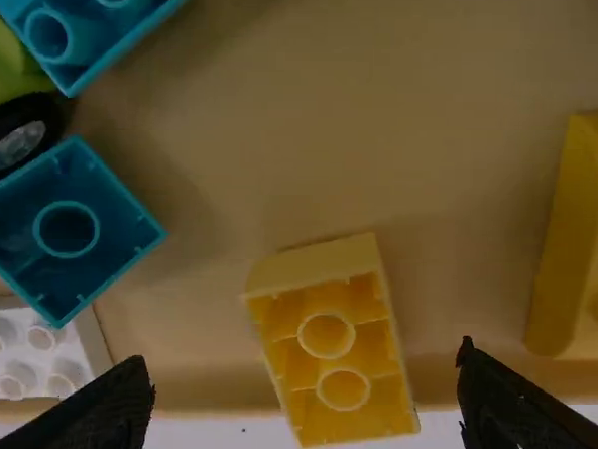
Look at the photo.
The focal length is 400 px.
1. Is the spot at x=591, y=54 less than 2.4 inches away from where the picture was taken? Yes or no?
No.
2. Depth reading at the spot at x=591, y=128?
3.3 inches.
3. How far away from the viewer does the spot at x=299, y=330 sit?
3.5 inches.
4. Depth of the spot at x=250, y=328 from the viewer?
4.6 inches.
5. Is the spot at x=243, y=154 less than 2 inches out from the lens? Yes or no?
No.
6. Need depth of the spot at x=178, y=97 from the camera.
3.8 inches.
7. Where along the depth axis is the spot at x=284, y=137, counting from the camera?
3.9 inches.
